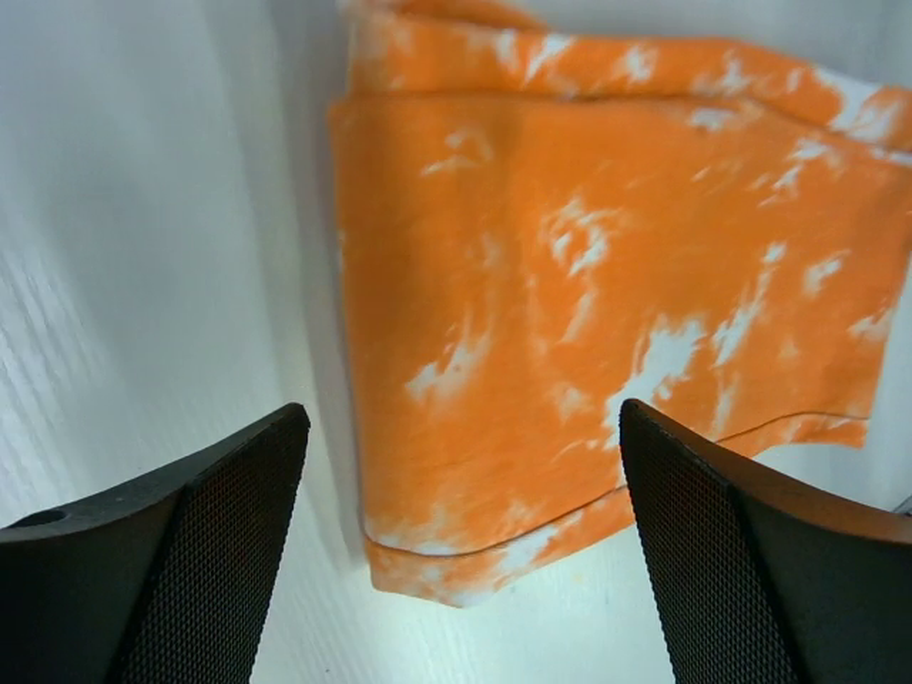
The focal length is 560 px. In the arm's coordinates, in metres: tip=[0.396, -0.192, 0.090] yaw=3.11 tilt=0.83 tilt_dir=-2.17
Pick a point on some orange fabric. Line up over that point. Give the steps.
Orange fabric: pixel (587, 224)
Where the gripper would land: (384, 372)
Gap right in the image ≈ 0.079 m
Gap up in the image ≈ 0.050 m
Image right, in the arm's axes = (cos(yaw), sin(yaw)) = (cos(3.11), sin(3.11)) = (-1.000, 0.032)
Image up, in the arm's axes = (-sin(yaw), cos(yaw)) = (-0.032, -1.000)
Move = gap right * image right + gap up * image up = 0.079 * (-1.000, 0.032) + 0.050 * (-0.032, -1.000) = (-0.081, -0.047) m
New position = tip + move = (0.396, -0.192) + (-0.081, -0.047) = (0.315, -0.239) m
Distance to move = sqrt((-0.081)^2 + (-0.047)^2) = 0.094 m
Lined up to begin with (within 0.02 m)? 0.094 >= 0.02, so no
